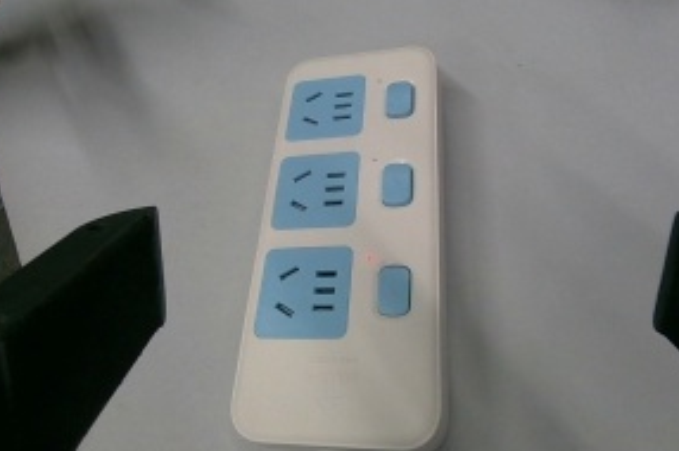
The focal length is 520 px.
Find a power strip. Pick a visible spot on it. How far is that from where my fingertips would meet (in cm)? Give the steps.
Where the fingertips would meet: pixel (396, 215), depth ≈ 11.2 cm
Power strip: pixel (347, 245), depth ≈ 19.2 cm
Forward = object depth − fingertip depth = 19.2 − 11.2 = 8.0 cm
Right of the fingertips ≈ -1.2 cm
Down from the fingertips ≈ 1.6 cm
Total distance = √(forward² + right² + down²) = √(8.0² + (-1.2)² + 1.6²) = 8.2 cm
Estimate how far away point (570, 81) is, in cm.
24.1
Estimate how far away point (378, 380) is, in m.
0.165
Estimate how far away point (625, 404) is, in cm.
17.0
